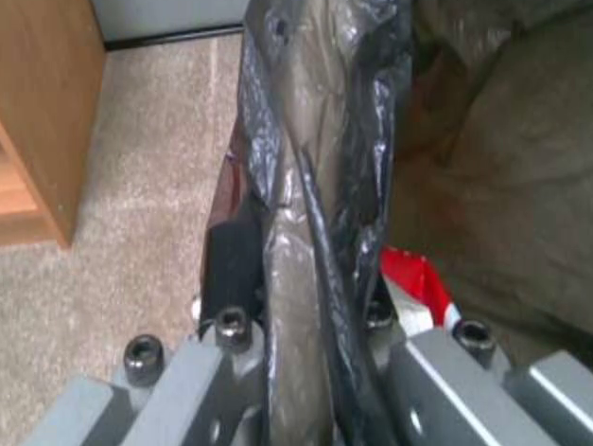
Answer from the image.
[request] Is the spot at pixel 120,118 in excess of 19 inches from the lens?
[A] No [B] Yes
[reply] B
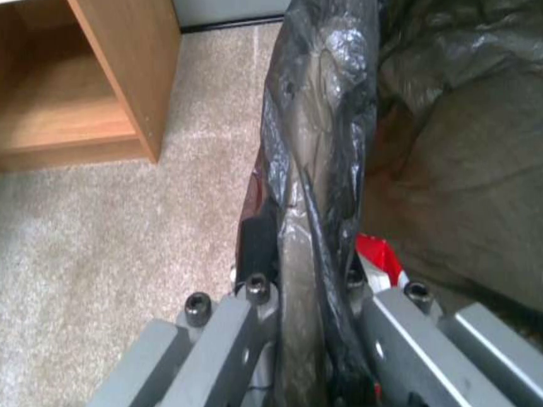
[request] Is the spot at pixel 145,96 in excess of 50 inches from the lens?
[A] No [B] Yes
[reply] A
